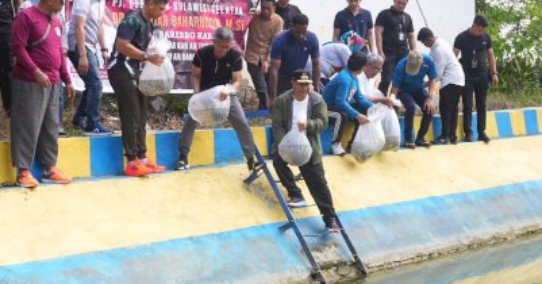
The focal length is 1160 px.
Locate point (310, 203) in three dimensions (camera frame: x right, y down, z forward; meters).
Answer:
(0.38, 0.60, 11.27)

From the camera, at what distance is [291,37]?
12322mm

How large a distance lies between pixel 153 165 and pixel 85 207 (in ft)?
4.11

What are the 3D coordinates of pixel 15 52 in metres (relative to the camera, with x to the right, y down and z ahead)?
(-2.04, -0.72, 9.29)

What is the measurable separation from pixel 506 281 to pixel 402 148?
3.14 metres

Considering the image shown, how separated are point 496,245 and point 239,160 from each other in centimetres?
308

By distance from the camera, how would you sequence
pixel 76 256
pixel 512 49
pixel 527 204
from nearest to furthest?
pixel 76 256, pixel 527 204, pixel 512 49

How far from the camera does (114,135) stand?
34.6 ft

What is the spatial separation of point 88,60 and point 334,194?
2.79 meters

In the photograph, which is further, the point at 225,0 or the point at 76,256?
the point at 225,0

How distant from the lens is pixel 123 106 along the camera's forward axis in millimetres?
10375

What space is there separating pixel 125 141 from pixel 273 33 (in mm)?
3238

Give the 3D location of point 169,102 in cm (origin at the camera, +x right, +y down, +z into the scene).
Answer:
(-119, -47, 1366)

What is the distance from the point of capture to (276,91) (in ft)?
40.9

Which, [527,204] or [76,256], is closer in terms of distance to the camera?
[76,256]

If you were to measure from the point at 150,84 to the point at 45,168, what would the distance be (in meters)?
1.30

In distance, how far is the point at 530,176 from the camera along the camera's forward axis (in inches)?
562

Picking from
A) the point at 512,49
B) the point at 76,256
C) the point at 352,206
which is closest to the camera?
the point at 76,256

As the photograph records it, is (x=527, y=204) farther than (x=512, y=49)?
No

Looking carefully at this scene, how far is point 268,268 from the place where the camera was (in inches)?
395

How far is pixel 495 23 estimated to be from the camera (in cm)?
2241

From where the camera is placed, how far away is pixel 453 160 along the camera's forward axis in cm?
1365

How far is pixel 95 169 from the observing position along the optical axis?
1030 centimetres
